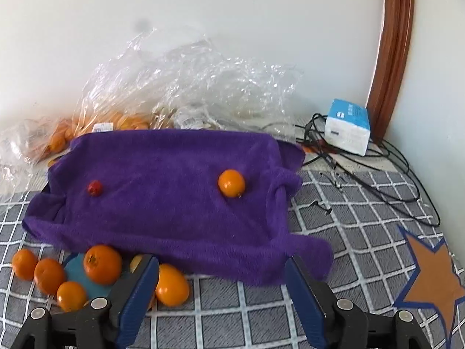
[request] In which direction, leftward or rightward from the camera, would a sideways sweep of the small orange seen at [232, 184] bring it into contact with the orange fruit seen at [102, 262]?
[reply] leftward
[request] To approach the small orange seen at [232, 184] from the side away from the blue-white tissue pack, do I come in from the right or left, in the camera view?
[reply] left
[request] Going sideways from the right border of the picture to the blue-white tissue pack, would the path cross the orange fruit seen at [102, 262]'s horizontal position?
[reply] no
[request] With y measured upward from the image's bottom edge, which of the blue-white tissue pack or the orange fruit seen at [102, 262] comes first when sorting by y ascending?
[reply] the orange fruit
